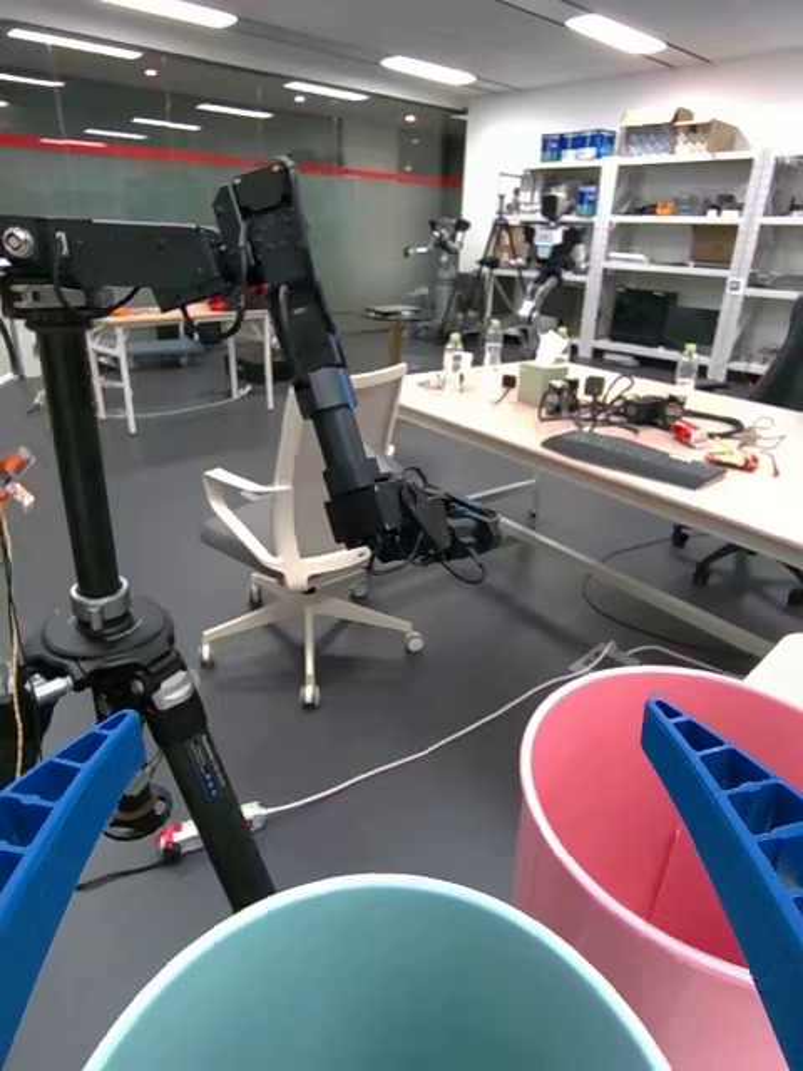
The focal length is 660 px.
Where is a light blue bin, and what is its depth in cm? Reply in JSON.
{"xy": [368, 973], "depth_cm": 23.1}
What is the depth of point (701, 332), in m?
6.552
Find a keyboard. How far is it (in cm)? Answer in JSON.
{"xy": [593, 447], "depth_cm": 166.8}
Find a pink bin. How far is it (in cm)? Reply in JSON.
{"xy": [598, 845], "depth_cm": 37.4}
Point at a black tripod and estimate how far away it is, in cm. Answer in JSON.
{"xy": [124, 653], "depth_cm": 51.5}
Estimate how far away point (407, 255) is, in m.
7.519
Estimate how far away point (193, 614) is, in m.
2.369
